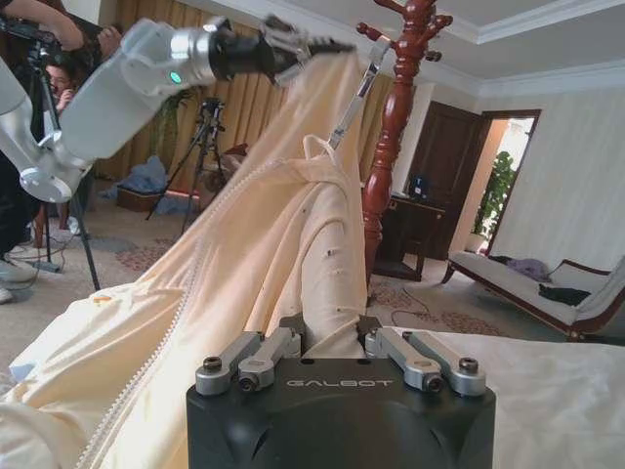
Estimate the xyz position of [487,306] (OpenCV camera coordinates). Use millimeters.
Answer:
(1791, 691, 3782)

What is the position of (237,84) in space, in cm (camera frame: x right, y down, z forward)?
(-84.9, -185.4, 463.4)

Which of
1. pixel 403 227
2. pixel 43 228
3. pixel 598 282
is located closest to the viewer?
pixel 43 228

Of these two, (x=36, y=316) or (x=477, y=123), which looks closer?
(x=36, y=316)

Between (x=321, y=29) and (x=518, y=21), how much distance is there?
1988 millimetres

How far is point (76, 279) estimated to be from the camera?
2.142 m

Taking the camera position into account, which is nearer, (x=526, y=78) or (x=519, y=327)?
(x=519, y=327)

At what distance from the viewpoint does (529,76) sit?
4.481m

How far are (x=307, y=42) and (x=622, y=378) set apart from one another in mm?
1255

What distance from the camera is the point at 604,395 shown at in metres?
0.946

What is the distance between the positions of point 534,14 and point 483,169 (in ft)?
7.906

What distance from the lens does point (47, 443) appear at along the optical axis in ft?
1.532

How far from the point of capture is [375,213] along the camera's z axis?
44.36 inches

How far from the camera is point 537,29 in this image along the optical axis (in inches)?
128.30

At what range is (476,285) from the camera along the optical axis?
4.523 meters

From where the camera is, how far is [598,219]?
137.89 inches

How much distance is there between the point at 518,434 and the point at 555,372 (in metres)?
0.433

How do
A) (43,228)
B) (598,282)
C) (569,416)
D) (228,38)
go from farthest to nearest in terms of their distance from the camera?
(598,282) > (43,228) > (569,416) > (228,38)

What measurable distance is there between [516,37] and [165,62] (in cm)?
402.4

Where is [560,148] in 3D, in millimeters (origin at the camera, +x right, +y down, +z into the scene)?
(2667, -940, 3999)

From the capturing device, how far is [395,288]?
3.600 m

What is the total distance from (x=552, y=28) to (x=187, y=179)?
3.751 metres
